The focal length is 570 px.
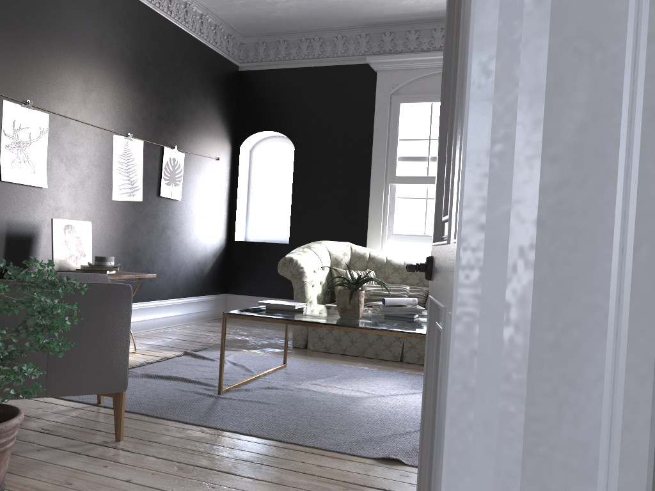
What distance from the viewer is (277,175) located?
8.11 meters

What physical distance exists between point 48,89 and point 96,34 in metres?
0.86

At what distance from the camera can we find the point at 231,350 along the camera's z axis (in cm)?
548

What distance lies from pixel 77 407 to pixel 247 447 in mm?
1197

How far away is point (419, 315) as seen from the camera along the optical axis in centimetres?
437

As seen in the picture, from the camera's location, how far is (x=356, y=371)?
4.86 metres

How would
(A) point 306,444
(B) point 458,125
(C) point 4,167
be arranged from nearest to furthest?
(B) point 458,125
(A) point 306,444
(C) point 4,167

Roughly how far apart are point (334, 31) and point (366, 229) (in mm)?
2605

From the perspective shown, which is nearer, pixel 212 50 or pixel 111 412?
pixel 111 412

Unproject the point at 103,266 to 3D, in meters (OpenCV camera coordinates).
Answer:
(-1.89, 0.09, 4.78)

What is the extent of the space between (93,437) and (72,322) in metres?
0.64

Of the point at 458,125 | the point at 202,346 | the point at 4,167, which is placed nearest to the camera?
the point at 458,125

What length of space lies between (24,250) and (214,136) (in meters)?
3.27

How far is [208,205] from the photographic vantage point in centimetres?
742

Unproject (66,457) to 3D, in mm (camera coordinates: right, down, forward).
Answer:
(-1203, 926, 2617)

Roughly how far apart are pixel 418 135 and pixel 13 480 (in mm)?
5784

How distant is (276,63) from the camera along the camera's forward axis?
774cm

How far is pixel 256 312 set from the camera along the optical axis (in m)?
3.90

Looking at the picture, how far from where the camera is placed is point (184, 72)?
676 centimetres

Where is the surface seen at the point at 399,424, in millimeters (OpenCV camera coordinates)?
(433, 1008, 3414)

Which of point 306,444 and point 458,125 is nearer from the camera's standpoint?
point 458,125

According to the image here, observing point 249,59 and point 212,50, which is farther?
point 249,59

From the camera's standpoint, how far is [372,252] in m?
6.65
